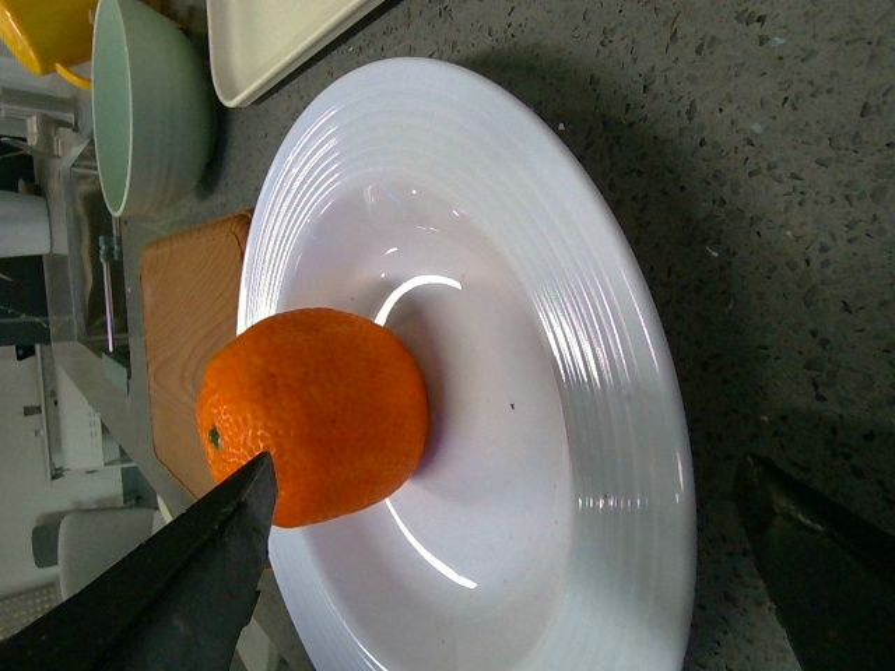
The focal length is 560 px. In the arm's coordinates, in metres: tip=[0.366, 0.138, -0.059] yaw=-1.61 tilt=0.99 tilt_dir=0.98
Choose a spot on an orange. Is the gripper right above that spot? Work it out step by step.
Orange: pixel (315, 421)
Spot straight below the gripper: (575, 448)
Error right in the image: about -0.074 m
Error up in the image: about -0.005 m (as if seen from straight overhead; perspective puts the point's pixel above the landing spot)
Image right, in the arm's axes = (cos(yaw), sin(yaw)) = (cos(-1.61), sin(-1.61)) = (-0.039, -0.999)
Image up, in the arm's axes = (-sin(yaw), cos(yaw)) = (0.999, -0.039)
Move = error right * image right + error up * image up = -0.074 * (-0.039, -0.999) + (-0.005) * (0.999, -0.039) = (-0.002, 0.074) m
Target = tip + move = (0.366, 0.138) + (-0.002, 0.074) = (0.364, 0.212) m
Length of the move = sqrt((-0.002)^2 + 0.074^2) = 0.074 m
Lined up (within 0.02 m)? 0.074 >= 0.02, so no
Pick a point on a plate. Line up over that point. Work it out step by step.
Plate: pixel (560, 322)
Spot straight below the gripper: (575, 448)
Error right in the image: about -0.004 m
Error up in the image: about 0.026 m
Image right, in the arm's axes = (cos(yaw), sin(yaw)) = (cos(-1.61), sin(-1.61)) = (-0.039, -0.999)
Image up, in the arm's axes = (-sin(yaw), cos(yaw)) = (0.999, -0.039)
Move = error right * image right + error up * image up = -0.004 * (-0.039, -0.999) + 0.026 * (0.999, -0.039) = (0.026, 0.003) m
Target = tip + move = (0.366, 0.138) + (0.026, 0.003) = (0.392, 0.141) m
Length of the move = sqrt(0.026^2 + 0.003^2) = 0.026 m
Lined up before the move (within 0.02 m)? 0.026 >= 0.02, so no
